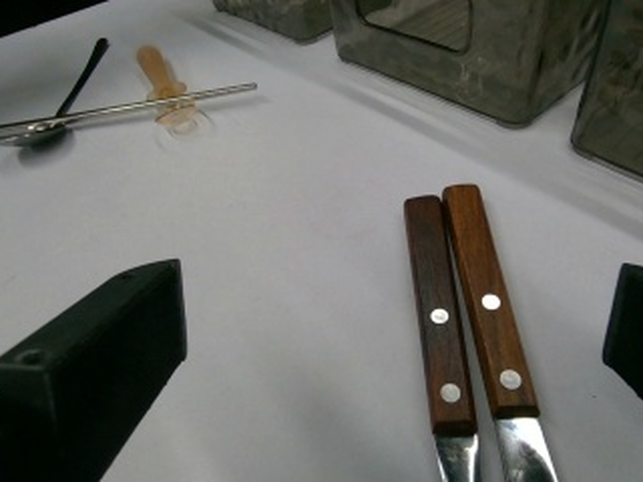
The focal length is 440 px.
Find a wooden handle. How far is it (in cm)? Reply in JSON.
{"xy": [449, 394], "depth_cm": 12.7}
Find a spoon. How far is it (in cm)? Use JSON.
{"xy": [49, 133], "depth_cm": 27.9}
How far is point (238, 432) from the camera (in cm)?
13.9
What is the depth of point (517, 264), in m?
0.166
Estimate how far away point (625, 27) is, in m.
0.156
